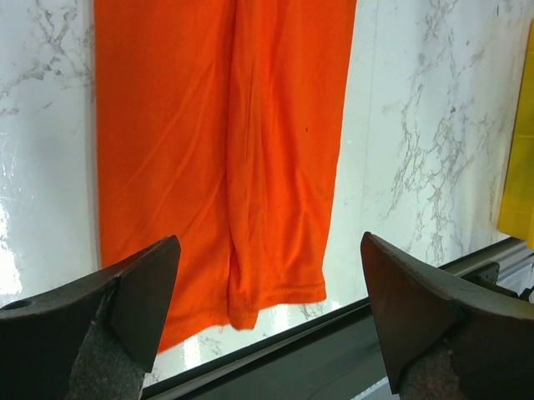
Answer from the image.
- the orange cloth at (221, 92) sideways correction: left 3.5 centimeters
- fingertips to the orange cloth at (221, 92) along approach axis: 13.3 centimeters
